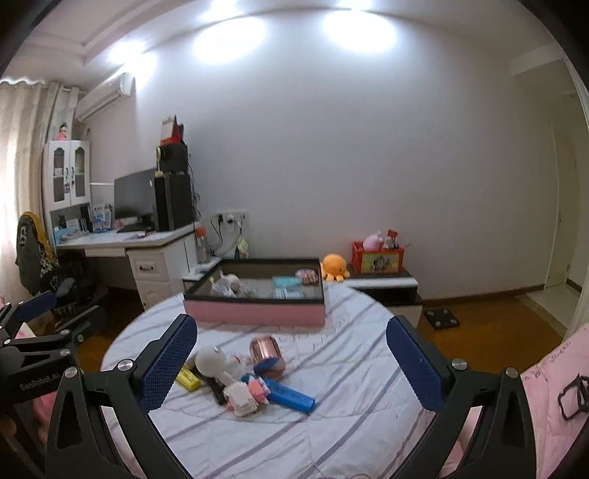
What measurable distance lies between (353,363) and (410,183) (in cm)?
148.6

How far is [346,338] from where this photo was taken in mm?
356

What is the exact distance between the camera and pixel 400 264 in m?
1.344

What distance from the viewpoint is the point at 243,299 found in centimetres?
40.2

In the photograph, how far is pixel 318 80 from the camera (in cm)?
125.1

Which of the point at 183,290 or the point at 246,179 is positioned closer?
the point at 183,290

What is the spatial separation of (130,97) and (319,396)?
2.516 meters

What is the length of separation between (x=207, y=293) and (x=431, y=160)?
1664mm

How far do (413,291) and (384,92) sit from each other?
1.376 meters

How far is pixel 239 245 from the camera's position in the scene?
57.52 inches

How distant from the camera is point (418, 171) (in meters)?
1.361

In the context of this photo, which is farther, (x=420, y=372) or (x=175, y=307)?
(x=175, y=307)

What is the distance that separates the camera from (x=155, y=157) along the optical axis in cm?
150.9

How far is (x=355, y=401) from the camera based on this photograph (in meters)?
0.228

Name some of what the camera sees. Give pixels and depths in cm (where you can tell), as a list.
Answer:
- white desk [147,254]: 113.3 cm
- white round toy [211,363]: 25.4 cm
- round striped table [349,386]: 25.4 cm
- office chair [40,265]
- pink-white block toy [244,395]: 22.4 cm
- copper can [264,352]: 28.8 cm

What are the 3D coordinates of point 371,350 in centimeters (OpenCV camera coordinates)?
(12.9, 15.5, 31.7)

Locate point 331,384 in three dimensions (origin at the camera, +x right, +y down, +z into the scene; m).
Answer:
(0.056, 0.175, 0.262)

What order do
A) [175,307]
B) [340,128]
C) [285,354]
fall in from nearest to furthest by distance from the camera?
[285,354], [175,307], [340,128]
